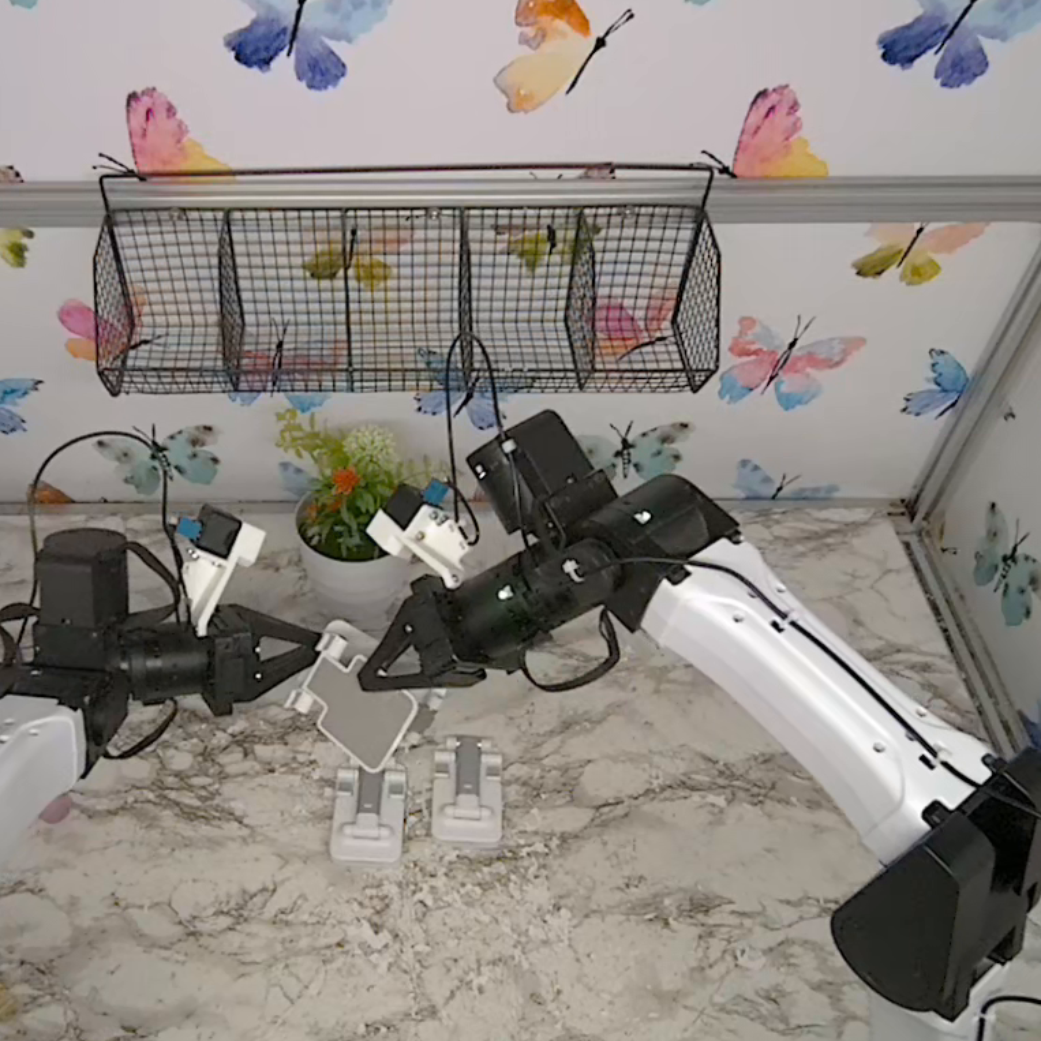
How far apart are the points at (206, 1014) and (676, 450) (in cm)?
80.2
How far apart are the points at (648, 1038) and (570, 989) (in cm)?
7.2
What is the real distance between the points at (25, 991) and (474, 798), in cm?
42.5
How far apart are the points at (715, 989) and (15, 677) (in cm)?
62.8
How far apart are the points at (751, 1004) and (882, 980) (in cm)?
36.3
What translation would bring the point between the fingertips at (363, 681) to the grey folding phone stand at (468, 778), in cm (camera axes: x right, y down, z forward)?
9.5, 10.9, 22.8
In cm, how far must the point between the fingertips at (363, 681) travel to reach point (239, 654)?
9.3
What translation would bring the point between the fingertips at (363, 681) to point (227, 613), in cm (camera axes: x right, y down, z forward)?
-10.5, -5.0, 3.3
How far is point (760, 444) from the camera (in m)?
1.189
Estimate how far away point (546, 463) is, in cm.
63.0
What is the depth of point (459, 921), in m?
0.917
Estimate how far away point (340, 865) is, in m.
0.940
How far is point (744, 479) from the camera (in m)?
1.252
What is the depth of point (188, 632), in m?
0.760
